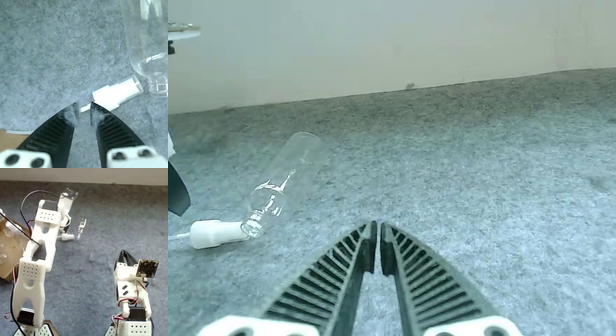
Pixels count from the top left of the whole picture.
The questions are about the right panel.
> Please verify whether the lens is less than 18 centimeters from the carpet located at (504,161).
no
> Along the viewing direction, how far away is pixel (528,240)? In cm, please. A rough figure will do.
24 centimeters
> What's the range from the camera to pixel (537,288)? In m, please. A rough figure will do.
0.21 meters
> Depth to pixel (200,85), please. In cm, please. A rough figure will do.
44 centimeters
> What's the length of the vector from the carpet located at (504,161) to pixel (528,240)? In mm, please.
94 millimeters
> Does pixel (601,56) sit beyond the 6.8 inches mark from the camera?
yes
